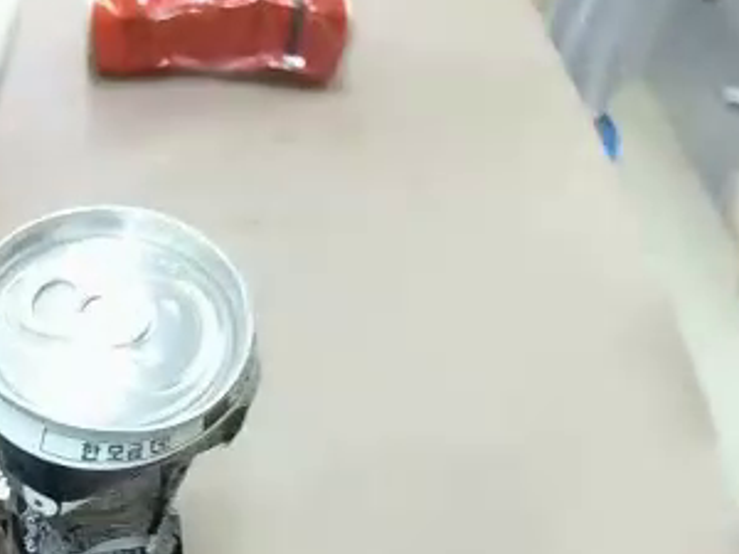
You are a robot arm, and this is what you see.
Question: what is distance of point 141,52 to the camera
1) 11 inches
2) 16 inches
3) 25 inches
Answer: 2

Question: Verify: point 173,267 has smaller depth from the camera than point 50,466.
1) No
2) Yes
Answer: 1

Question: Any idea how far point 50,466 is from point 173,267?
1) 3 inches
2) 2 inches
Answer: 2

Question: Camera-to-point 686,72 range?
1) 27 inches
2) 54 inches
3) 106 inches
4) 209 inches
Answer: 3

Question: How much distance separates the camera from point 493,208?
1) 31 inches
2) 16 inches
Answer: 2

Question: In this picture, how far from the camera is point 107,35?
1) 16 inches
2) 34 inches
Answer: 1

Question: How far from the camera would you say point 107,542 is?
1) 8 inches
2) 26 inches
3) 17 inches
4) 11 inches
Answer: 1

